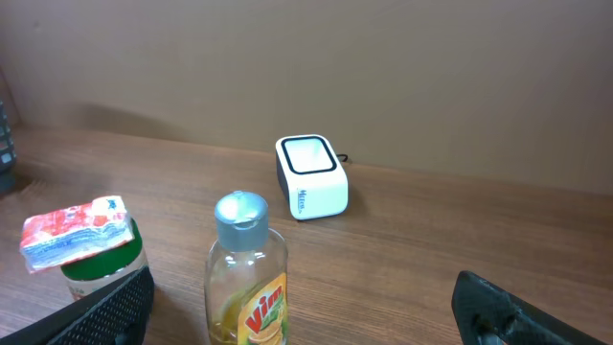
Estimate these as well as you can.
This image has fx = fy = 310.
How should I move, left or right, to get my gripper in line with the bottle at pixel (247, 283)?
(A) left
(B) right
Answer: (A) left
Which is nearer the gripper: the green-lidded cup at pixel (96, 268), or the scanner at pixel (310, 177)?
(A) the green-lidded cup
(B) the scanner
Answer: (A) the green-lidded cup
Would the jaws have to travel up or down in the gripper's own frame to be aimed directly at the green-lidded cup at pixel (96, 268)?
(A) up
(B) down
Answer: (B) down
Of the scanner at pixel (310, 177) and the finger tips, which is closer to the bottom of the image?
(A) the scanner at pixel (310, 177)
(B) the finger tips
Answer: (B) the finger tips
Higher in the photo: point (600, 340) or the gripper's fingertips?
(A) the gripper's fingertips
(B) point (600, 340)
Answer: (A) the gripper's fingertips
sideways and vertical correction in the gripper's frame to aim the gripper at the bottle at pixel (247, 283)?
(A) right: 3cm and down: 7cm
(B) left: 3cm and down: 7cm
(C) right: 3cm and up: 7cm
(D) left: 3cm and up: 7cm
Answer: (B) left: 3cm and down: 7cm
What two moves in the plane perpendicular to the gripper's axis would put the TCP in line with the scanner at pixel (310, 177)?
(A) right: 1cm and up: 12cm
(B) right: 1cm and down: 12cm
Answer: (B) right: 1cm and down: 12cm
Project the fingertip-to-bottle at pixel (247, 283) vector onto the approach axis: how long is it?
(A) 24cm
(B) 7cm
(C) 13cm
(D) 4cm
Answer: (B) 7cm
